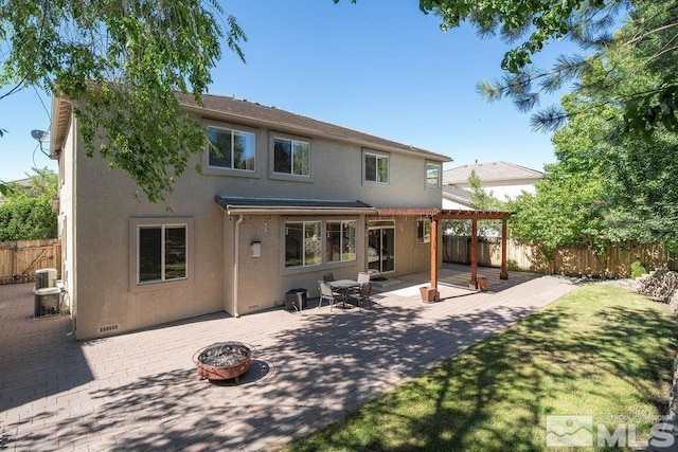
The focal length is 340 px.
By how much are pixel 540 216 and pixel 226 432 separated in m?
17.4

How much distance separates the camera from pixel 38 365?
7.31 m

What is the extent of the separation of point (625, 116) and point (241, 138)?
10.8m

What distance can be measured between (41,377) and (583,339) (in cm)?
1211

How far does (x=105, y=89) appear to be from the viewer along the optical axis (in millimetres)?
6242

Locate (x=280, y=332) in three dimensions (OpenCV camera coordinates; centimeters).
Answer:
(-160, 291, 933)

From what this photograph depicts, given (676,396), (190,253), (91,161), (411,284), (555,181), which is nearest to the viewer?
(676,396)

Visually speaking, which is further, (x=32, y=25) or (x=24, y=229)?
(x=24, y=229)

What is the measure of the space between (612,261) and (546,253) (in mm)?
2811

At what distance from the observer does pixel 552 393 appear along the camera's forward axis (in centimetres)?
594

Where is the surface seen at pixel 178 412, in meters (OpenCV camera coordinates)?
(-2.60, 3.02, 5.57)

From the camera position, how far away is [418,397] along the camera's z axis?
589cm

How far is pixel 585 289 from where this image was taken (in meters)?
14.3

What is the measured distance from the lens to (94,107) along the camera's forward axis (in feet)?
23.4

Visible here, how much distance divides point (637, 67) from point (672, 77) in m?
4.24

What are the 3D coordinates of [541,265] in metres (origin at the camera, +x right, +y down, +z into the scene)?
(11.09, 2.14, 18.77)

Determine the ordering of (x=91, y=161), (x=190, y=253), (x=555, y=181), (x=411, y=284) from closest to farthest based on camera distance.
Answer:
(x=91, y=161) → (x=190, y=253) → (x=411, y=284) → (x=555, y=181)

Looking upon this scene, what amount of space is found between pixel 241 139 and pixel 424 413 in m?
9.69

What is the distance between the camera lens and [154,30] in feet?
18.7

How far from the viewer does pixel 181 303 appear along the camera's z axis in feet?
33.8

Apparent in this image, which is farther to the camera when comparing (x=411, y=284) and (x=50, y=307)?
(x=411, y=284)

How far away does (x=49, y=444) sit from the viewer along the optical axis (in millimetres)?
4812

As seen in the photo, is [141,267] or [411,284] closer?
[141,267]
